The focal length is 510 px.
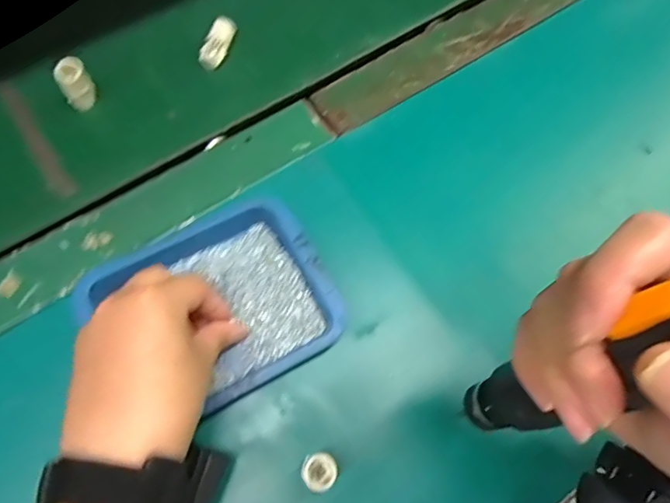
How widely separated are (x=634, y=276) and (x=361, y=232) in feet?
0.860

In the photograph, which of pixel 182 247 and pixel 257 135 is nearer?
pixel 182 247

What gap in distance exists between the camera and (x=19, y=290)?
1.165ft

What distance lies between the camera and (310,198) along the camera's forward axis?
40.0 centimetres

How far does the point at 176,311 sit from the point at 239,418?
0.342ft

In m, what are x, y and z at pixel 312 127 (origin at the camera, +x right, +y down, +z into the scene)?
(-0.019, -0.103, 0.423)

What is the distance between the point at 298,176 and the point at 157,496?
0.796 feet

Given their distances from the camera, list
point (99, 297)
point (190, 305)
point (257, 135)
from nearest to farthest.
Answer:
point (190, 305)
point (99, 297)
point (257, 135)

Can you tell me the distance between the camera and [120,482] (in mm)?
232

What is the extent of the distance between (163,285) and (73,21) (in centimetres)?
28.8

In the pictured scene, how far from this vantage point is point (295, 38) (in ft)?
1.564

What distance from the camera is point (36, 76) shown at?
0.427 m

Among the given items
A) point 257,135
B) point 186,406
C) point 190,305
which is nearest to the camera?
point 186,406

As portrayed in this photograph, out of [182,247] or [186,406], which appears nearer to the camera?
[186,406]

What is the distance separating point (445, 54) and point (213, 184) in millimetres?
242

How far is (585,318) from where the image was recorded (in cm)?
15.7

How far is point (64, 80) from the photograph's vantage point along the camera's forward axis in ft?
1.289

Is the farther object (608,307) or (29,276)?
(29,276)

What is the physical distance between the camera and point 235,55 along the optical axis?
0.464 meters

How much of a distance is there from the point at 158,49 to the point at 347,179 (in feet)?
0.701

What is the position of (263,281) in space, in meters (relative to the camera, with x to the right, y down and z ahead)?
(-0.051, 0.022, 0.364)

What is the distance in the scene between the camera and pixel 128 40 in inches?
17.84

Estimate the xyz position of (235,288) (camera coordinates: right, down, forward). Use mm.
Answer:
(-70, 26, 360)
